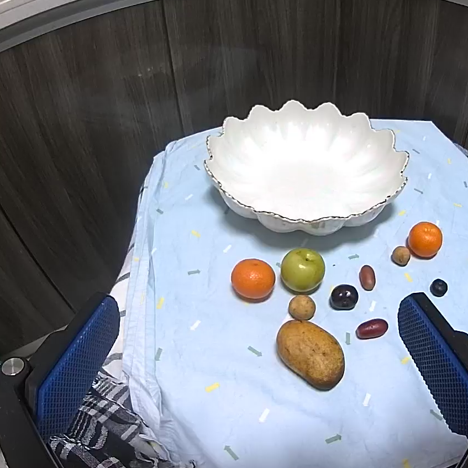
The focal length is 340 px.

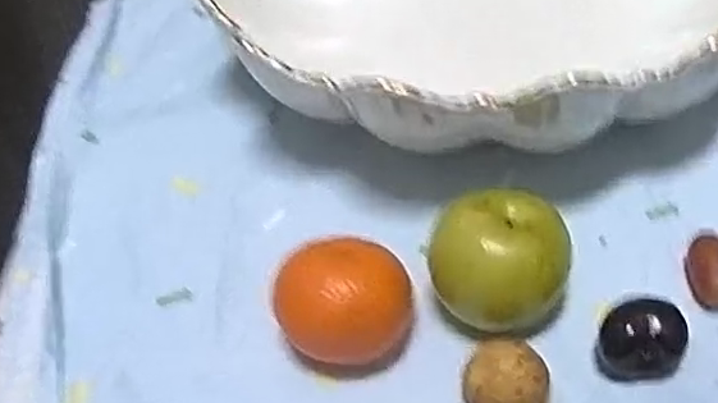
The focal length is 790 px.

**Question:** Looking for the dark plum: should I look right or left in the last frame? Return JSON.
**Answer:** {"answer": "right"}

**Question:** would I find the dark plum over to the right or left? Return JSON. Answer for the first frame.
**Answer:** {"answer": "right"}

